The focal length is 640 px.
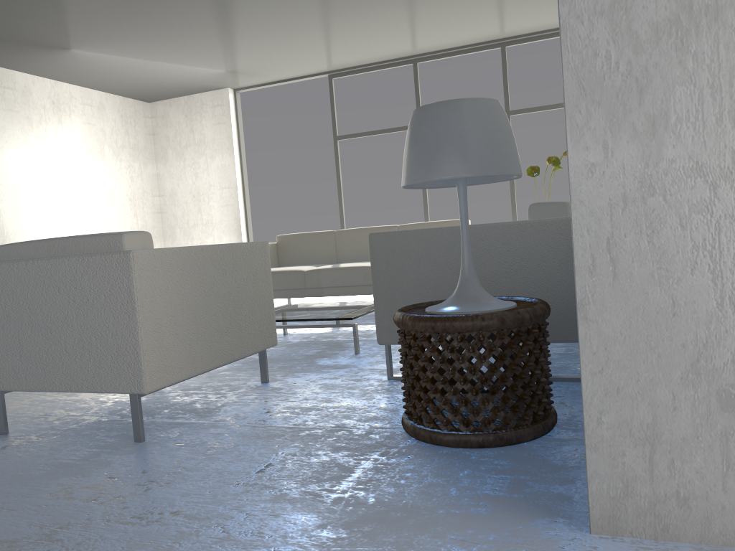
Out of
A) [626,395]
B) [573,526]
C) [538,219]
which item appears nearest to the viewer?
[626,395]

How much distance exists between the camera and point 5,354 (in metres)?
2.13

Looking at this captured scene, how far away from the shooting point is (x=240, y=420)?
2.12 metres

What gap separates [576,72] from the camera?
1112mm

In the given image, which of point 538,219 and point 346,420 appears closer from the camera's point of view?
point 346,420

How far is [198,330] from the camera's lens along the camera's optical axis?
2169 millimetres

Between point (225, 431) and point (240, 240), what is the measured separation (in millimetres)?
5957

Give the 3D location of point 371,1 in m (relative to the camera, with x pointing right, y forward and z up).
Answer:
(0.03, 5.24, 2.25)

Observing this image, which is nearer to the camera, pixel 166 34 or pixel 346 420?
pixel 346 420

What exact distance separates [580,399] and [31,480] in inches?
64.1

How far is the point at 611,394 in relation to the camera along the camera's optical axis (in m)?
1.14

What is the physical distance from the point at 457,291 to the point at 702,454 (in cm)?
85

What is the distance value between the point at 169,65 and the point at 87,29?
128 centimetres

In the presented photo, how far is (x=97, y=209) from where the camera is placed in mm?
7227

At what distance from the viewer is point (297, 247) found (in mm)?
5509

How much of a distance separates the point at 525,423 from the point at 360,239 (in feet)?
12.1

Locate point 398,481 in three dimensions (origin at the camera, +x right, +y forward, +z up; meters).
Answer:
(0.07, 1.50, -0.48)

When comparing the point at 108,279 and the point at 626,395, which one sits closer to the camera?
the point at 626,395

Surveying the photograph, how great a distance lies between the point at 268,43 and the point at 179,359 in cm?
476

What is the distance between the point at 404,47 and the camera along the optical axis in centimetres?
661

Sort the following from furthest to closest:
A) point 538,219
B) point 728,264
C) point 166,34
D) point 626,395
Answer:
1. point 166,34
2. point 538,219
3. point 626,395
4. point 728,264

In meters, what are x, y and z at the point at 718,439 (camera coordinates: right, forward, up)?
(0.59, 1.08, -0.28)

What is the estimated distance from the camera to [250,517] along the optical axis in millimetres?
1361
